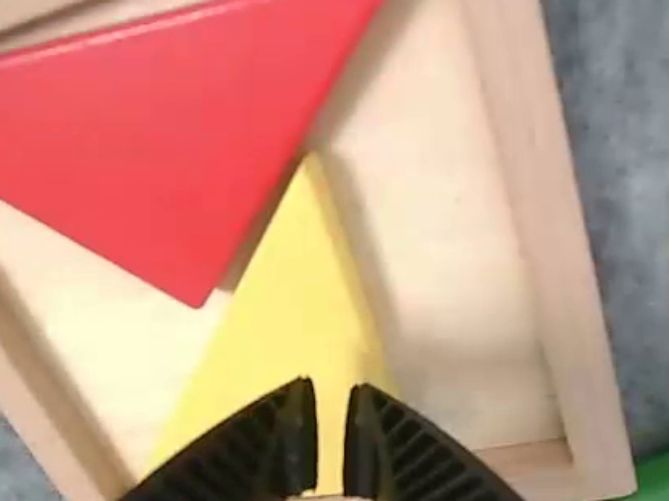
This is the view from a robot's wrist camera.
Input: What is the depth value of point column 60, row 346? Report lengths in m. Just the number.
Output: 0.156
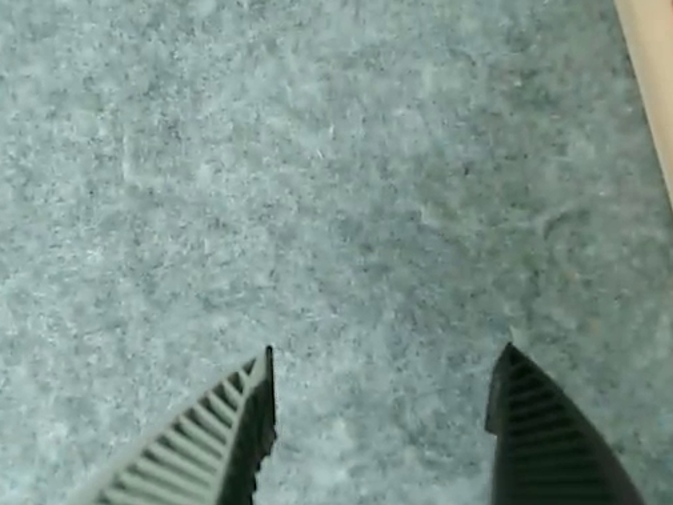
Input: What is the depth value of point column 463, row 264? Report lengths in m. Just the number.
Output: 0.158
